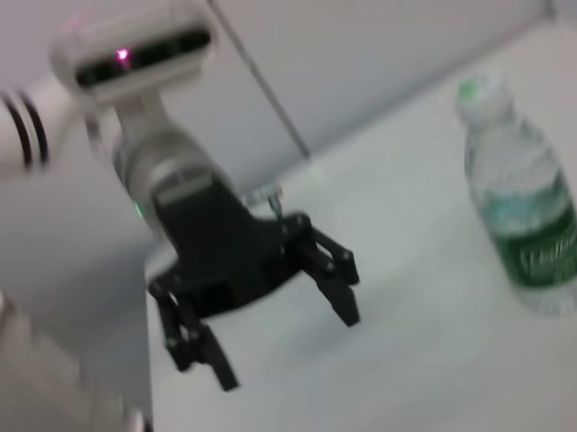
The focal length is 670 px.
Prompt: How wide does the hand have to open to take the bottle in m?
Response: about 0.056 metres

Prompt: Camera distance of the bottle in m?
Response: about 0.411 metres

